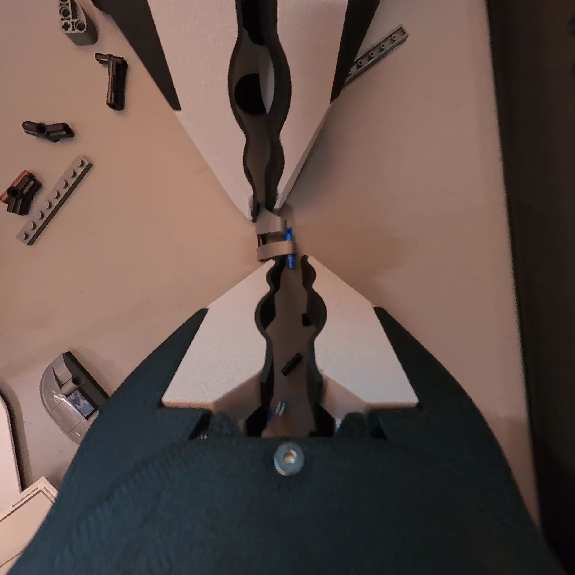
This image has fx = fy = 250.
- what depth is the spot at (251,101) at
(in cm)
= 14.8
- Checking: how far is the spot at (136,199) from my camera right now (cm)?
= 15.6
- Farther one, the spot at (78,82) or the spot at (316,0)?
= spot at (78,82)
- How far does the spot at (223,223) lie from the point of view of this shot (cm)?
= 15.5
